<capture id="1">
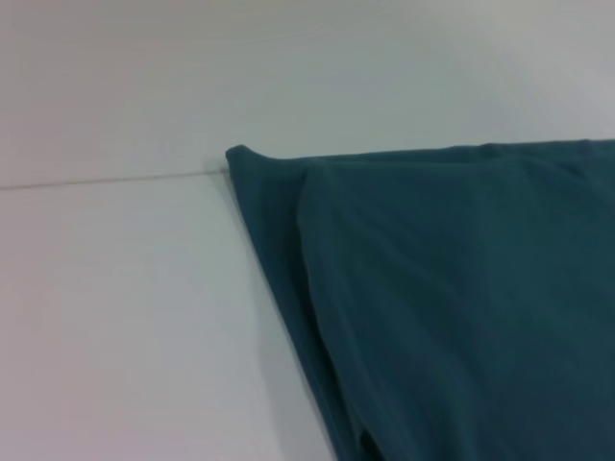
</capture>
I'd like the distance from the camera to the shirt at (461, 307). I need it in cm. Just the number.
28.5

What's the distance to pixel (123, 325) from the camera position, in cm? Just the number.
25.0

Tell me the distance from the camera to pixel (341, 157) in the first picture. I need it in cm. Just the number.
37.0

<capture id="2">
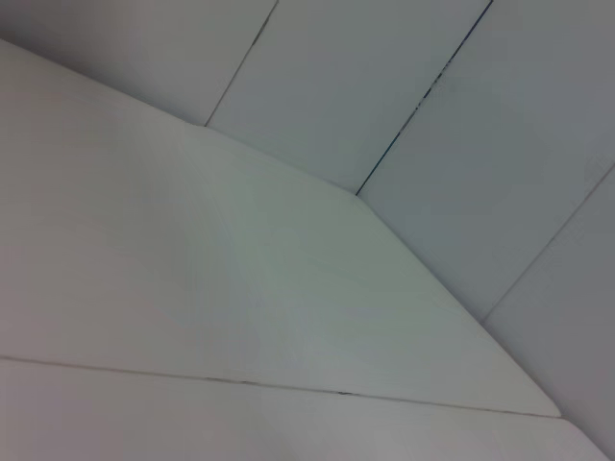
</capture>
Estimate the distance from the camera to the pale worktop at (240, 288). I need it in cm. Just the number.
56.7

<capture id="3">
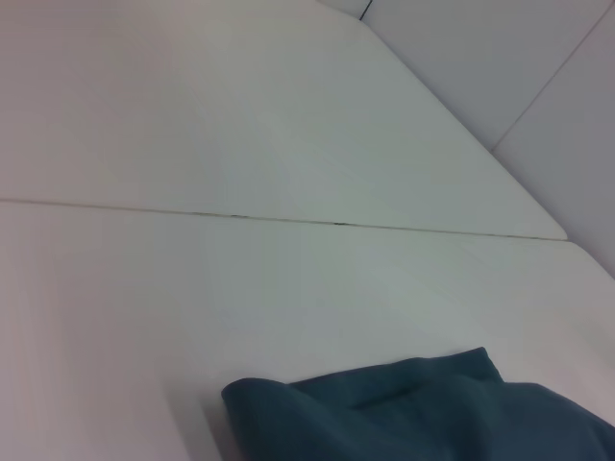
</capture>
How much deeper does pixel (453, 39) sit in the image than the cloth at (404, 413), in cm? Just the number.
65.5

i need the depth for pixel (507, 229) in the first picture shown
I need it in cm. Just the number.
34.1

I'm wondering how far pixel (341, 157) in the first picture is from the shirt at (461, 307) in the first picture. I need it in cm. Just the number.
13.0

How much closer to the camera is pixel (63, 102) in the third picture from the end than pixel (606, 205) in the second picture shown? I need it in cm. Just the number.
50.5

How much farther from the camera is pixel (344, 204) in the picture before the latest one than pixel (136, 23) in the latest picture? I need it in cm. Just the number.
52.1

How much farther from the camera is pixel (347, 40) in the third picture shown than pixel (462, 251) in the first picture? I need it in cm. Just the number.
65.9

